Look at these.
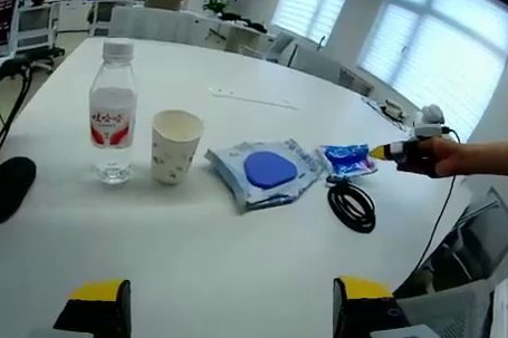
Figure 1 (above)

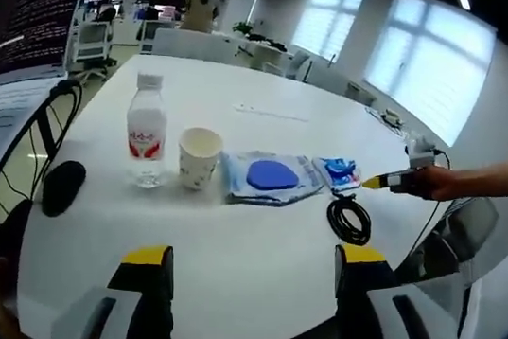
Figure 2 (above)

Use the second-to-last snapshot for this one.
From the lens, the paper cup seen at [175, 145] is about 25.3 centimeters away.
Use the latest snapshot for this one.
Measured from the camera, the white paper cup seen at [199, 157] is 25.6 centimeters away.
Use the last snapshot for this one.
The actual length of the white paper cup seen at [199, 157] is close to 9.5 centimeters.
